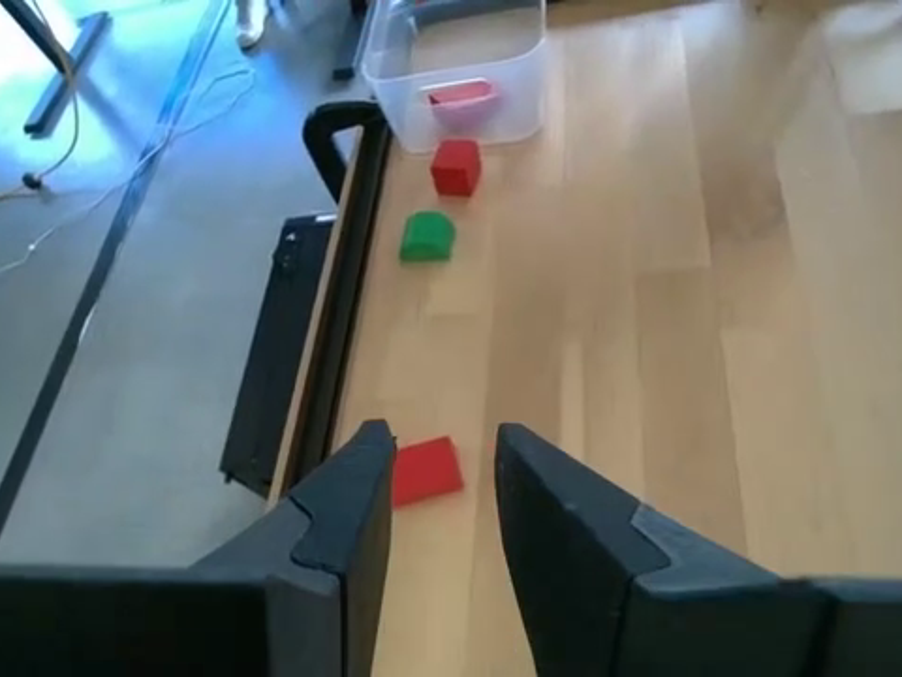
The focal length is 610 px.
Operator: Is the gripper opening of 2 centimetres too narrow to fit around the green block at (429, 236)?
Robot: Yes.
Operator: Down or up: in the picture, where is the green block at (429, 236) compared with the red block at (425, 463)?
Robot: Up.
